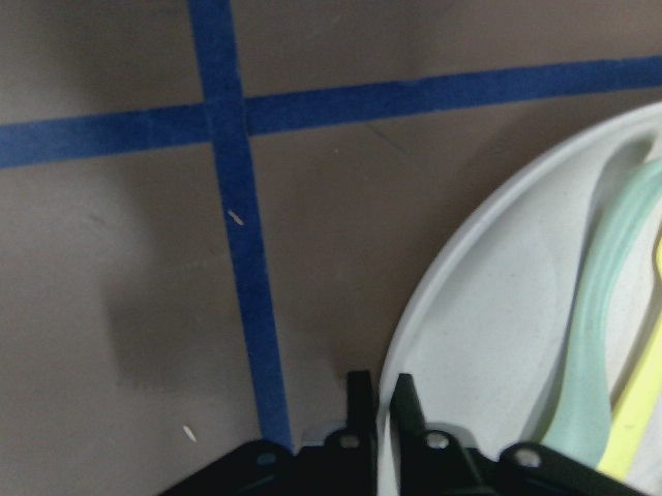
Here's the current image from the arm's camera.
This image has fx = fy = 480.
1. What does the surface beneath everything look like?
It is a flat, brownish-grey surface marked with crossing strips of blue tape.
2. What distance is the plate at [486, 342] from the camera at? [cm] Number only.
17.7
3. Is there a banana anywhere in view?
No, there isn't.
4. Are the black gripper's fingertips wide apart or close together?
The gripper's fingertips are close together, with only a narrow gap between them.
